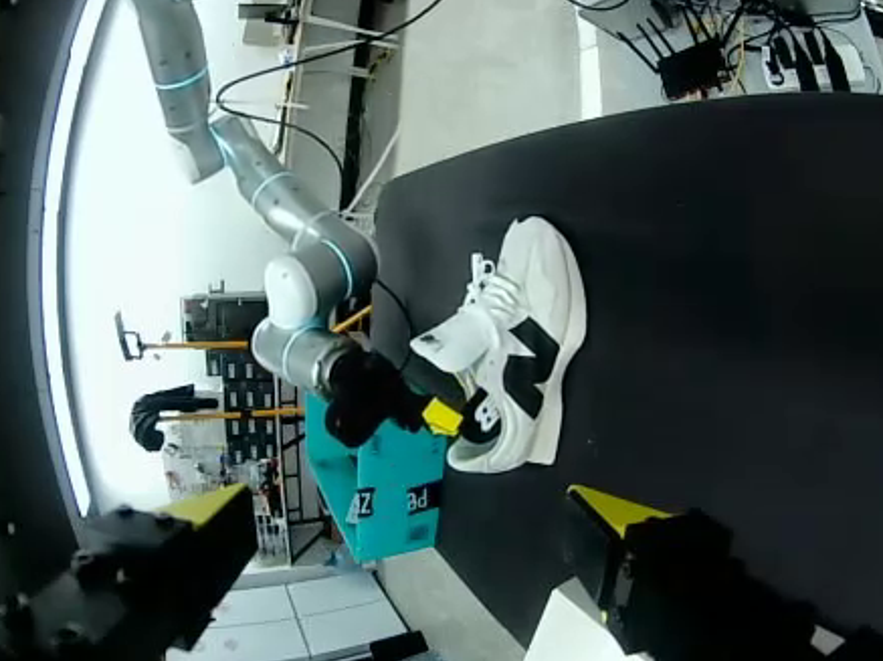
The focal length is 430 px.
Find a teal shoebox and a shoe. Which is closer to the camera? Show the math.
Teal shoebox: pixel (382, 490), depth ≈ 66.2 cm
Shoe: pixel (518, 332), depth ≈ 43.2 cm
Depths: 43.2 < 66.2
Closer: shoe
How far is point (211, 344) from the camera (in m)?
2.54
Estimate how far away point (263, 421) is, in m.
3.04
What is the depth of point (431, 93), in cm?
225.5
